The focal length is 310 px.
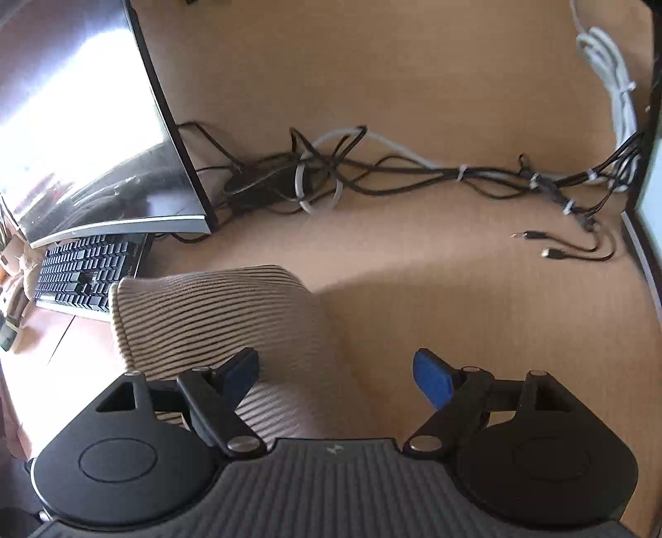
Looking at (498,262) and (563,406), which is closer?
(563,406)

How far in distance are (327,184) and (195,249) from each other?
0.185m

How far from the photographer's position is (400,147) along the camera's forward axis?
0.319 metres

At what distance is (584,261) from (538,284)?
2.41 inches

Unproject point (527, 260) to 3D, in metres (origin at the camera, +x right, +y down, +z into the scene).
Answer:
(0.164, -0.017, 0.229)

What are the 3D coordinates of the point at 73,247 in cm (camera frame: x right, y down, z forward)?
(-46.5, -5.8, 39.1)

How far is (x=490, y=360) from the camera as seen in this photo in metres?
0.186

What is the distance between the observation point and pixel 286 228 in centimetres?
34.0

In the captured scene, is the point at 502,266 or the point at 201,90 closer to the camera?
the point at 502,266

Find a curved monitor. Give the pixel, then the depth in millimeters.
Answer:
(95, 137), 208 millimeters

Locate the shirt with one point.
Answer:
(215, 319)

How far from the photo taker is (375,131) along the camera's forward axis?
31.6 centimetres

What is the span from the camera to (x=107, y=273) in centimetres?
33.5

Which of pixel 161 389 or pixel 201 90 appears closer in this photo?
pixel 161 389

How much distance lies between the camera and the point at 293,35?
0.249 meters

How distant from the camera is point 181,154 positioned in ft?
0.653

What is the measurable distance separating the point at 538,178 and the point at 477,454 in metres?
0.319

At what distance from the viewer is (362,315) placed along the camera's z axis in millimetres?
238

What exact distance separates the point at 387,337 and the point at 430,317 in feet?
0.118

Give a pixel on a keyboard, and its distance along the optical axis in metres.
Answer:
(87, 269), 0.353 metres
